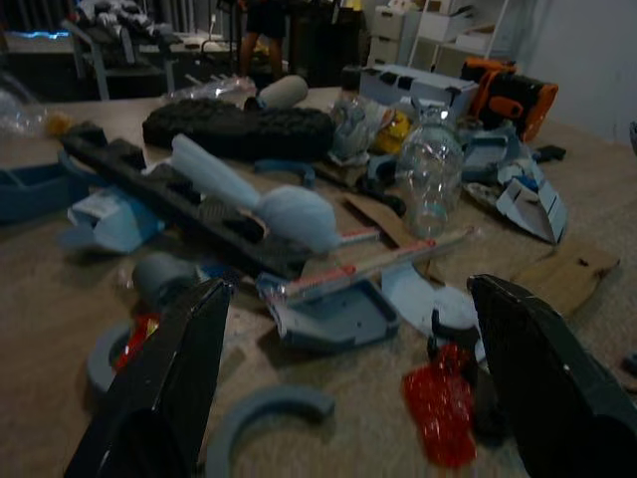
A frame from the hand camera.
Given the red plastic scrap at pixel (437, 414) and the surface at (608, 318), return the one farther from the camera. the surface at (608, 318)
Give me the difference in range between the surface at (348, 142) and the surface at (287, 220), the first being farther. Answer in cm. 13.6 cm
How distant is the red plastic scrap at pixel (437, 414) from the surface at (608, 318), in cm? 16.4 cm
